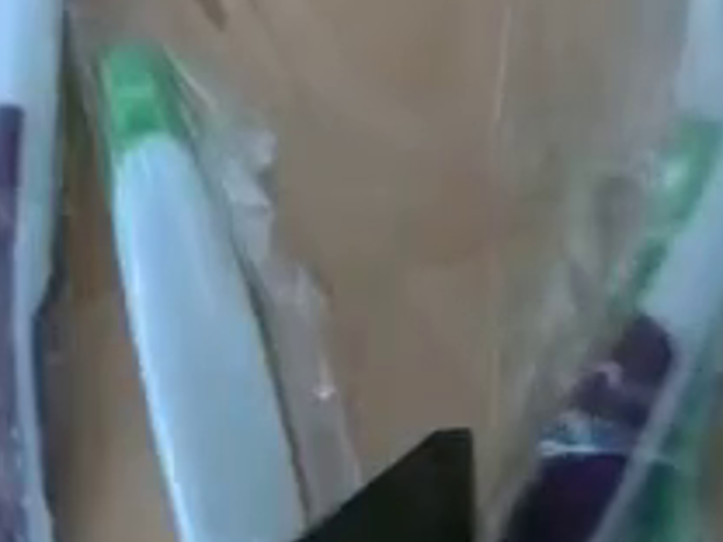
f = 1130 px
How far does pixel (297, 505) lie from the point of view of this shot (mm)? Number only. 126
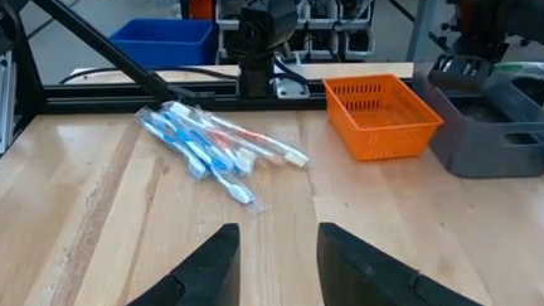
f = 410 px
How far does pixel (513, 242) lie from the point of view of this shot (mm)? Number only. 429
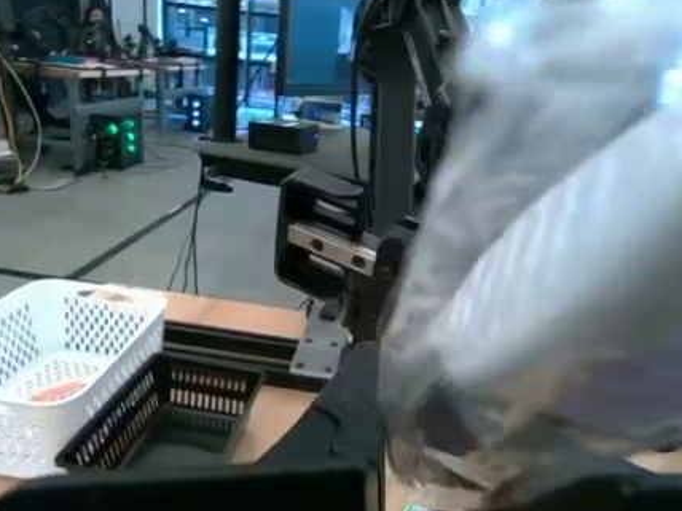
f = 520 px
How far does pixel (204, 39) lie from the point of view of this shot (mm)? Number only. 5083
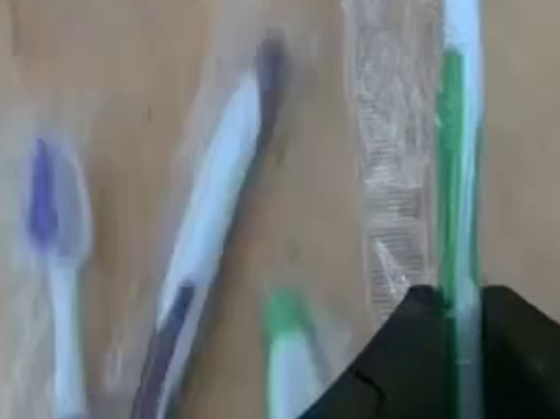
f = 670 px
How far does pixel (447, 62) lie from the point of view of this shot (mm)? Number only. 147
